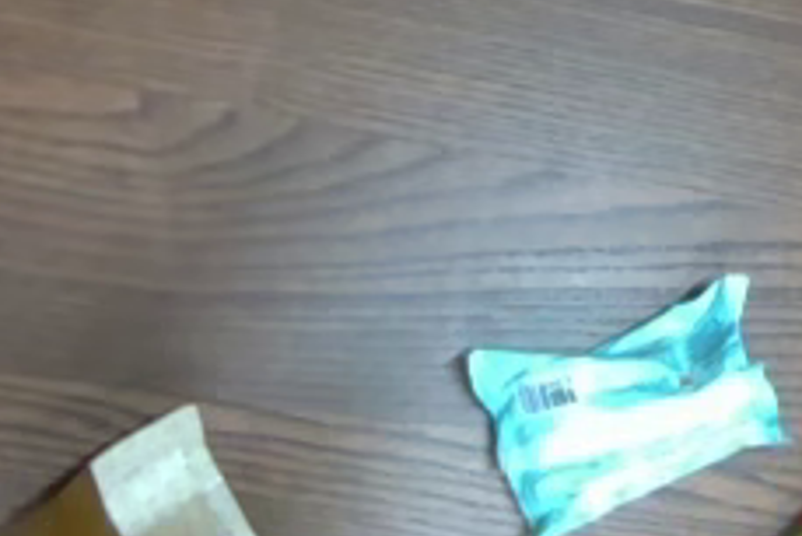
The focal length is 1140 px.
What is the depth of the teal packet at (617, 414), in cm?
50.6
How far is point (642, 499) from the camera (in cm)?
49.7
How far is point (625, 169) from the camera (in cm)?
52.5
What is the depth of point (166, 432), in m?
0.452
